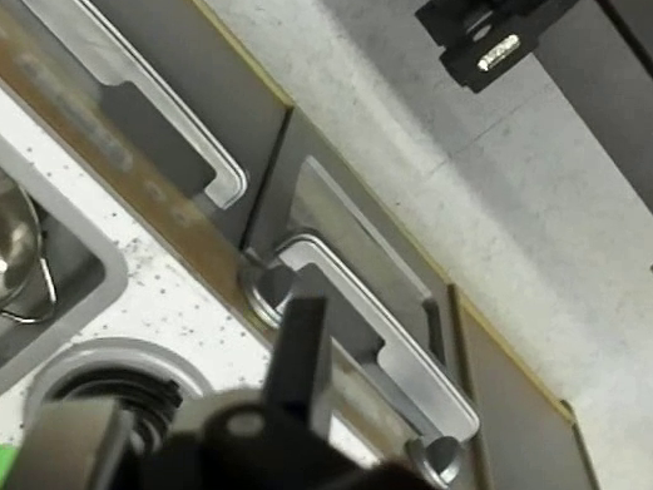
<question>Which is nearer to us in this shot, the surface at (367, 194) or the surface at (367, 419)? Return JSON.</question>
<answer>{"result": "surface at (367, 419)"}</answer>
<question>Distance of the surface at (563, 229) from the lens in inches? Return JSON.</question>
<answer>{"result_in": 46.3}</answer>
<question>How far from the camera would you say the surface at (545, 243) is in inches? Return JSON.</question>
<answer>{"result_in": 46.6}</answer>
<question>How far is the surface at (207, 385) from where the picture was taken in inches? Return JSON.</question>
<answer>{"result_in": 25.2}</answer>
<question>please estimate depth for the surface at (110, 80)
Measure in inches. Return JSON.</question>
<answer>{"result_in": 28.6}</answer>
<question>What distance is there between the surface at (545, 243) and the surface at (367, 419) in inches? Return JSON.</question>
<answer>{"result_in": 22.8}</answer>
